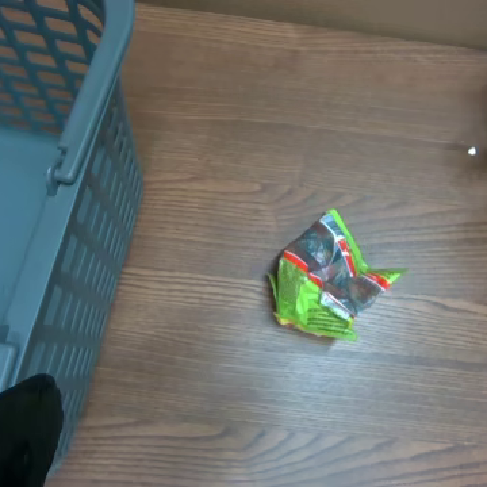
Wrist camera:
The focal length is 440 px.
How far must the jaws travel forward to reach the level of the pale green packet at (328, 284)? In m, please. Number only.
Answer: 0.344
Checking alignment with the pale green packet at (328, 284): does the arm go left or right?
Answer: right
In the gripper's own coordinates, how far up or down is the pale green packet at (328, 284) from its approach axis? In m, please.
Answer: 0.180 down
